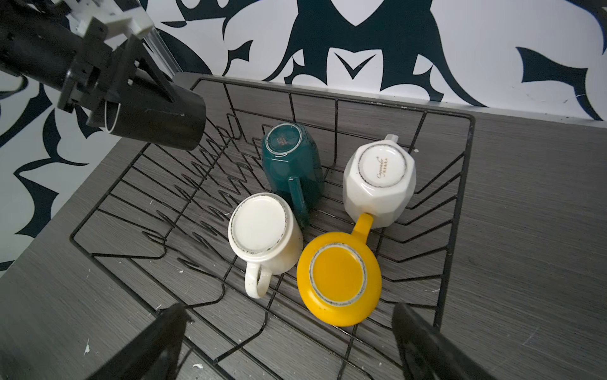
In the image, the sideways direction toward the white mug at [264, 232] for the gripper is left.
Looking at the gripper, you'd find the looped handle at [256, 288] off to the left in this shot.
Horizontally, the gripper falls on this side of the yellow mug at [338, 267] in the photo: left
